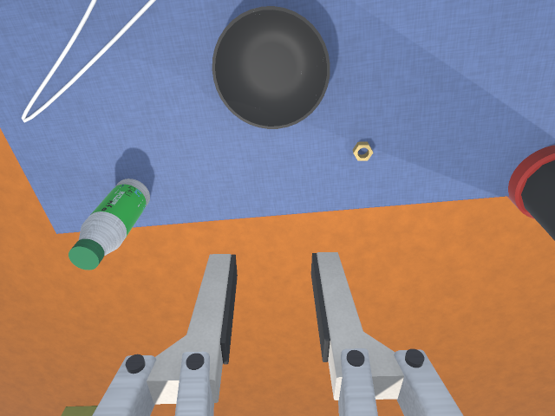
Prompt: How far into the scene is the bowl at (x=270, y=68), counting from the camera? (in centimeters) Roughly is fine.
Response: It's 39 cm away.

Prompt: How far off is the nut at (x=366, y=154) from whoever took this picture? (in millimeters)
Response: It's about 439 mm away.

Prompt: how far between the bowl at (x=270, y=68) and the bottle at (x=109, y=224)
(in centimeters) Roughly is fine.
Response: About 23 cm, straight-line.

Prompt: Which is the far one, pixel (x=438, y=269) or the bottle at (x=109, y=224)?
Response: Pixel (x=438, y=269) sits farther back.

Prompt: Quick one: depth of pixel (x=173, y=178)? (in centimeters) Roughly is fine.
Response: 47 cm or so.

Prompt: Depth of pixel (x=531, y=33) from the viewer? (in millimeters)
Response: Close to 369 mm.

